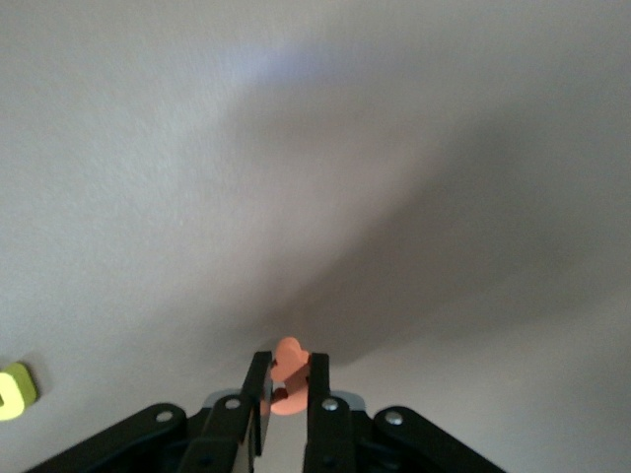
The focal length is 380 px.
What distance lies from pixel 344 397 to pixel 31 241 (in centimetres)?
14.9

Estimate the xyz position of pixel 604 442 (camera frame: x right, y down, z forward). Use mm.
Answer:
(145, 104, 191)

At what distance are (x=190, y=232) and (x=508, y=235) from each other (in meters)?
0.133

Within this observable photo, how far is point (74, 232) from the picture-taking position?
0.518 feet

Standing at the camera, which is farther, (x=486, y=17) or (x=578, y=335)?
(x=578, y=335)

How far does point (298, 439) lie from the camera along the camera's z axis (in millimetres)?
188

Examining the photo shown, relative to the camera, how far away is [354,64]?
142 millimetres

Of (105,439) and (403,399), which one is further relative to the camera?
(403,399)

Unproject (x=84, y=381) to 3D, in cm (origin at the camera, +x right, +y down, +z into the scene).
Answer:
(-10.9, 6.7, 17.7)

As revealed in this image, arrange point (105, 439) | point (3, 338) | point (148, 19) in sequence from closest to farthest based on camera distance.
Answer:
point (105, 439) < point (148, 19) < point (3, 338)

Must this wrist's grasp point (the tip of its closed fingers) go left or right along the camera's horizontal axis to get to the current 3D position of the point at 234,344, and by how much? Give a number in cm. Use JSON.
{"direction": "left", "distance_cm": 2.7}

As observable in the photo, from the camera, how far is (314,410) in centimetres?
11.5

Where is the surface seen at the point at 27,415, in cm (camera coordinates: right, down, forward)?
(-13.9, 8.5, 18.1)

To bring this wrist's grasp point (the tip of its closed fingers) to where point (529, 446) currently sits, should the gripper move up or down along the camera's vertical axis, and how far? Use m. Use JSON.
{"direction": "down", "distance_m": 0.046}

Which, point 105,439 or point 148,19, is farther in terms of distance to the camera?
point 148,19

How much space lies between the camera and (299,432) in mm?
186

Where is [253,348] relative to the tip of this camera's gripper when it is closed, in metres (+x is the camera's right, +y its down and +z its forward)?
(-0.018, -0.009, 0.010)

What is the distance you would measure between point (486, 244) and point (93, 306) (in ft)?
0.568

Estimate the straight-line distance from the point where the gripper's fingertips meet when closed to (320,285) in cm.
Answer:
4.1

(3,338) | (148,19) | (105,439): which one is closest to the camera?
(105,439)

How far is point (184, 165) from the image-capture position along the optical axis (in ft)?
0.496

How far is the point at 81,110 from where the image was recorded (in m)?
0.145

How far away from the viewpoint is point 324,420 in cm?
11.0

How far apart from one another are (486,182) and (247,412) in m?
0.124

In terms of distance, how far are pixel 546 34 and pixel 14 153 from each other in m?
0.209

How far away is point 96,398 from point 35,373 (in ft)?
0.096

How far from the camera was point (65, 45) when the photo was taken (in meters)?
0.139
